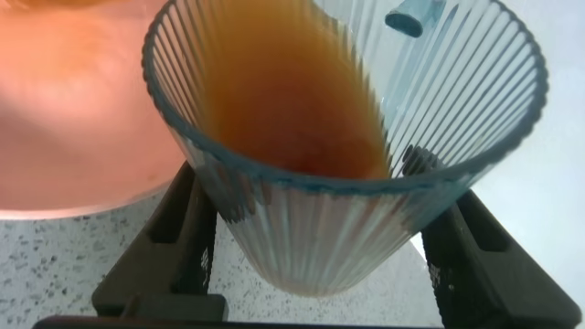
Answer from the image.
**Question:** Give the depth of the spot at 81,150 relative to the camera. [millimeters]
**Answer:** 136 millimeters

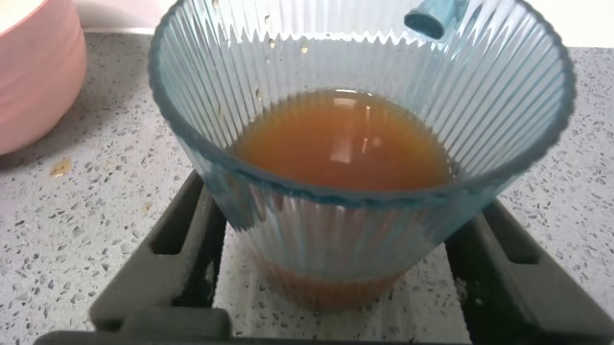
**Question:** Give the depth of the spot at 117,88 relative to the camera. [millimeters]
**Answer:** 219 millimeters

